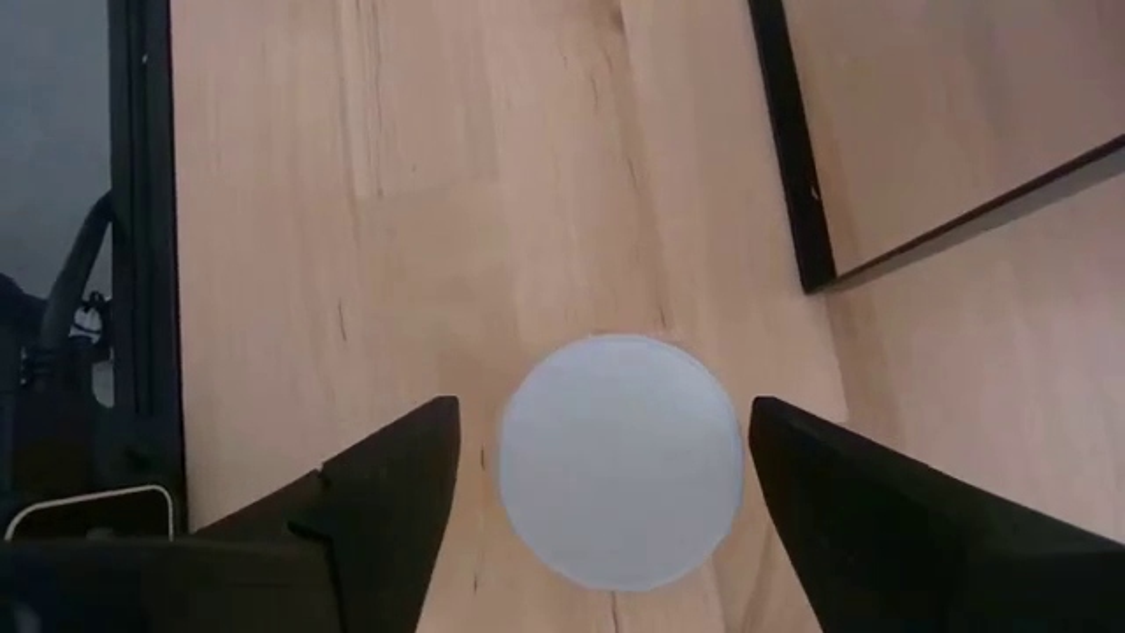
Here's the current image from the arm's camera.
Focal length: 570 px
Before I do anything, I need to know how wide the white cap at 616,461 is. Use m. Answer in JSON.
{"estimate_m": 0.042}
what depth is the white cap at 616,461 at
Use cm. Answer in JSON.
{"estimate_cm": 9.8}
